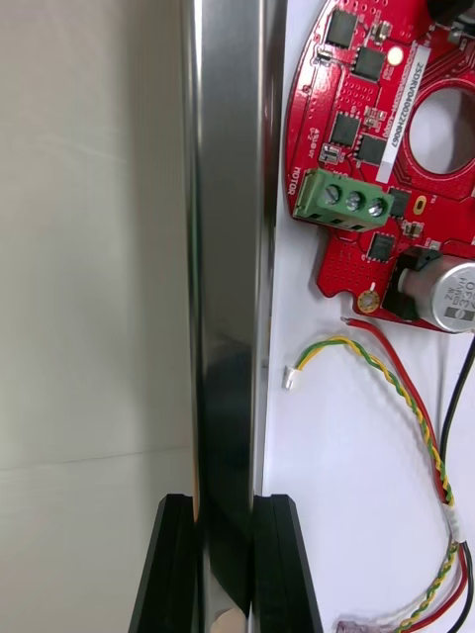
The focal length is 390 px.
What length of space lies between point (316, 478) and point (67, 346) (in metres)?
0.113

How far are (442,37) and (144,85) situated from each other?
0.089 m

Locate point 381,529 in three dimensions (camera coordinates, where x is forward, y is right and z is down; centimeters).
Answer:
(18.2, 7.2, 10.0)

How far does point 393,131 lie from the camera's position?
121 mm

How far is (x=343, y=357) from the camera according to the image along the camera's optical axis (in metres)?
0.147

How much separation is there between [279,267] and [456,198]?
0.066m

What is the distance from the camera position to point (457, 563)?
0.200 m

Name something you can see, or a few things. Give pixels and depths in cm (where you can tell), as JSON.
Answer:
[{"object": "black cable", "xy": [457, 397]}, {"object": "round red circuit board", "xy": [397, 148], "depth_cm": 12.4}]

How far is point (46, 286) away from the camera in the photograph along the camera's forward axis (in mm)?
118

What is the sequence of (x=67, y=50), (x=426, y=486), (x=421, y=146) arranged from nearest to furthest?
(x=67, y=50), (x=421, y=146), (x=426, y=486)

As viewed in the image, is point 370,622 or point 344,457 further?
point 370,622

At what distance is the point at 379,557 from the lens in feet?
0.617

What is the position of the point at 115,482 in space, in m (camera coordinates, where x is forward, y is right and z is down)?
(0.144, -0.042, 0.062)

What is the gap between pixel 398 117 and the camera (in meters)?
0.120

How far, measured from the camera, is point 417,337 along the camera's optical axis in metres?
0.151

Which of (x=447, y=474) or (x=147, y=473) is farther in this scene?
(x=447, y=474)

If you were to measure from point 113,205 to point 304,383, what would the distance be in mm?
91

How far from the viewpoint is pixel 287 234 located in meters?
0.128
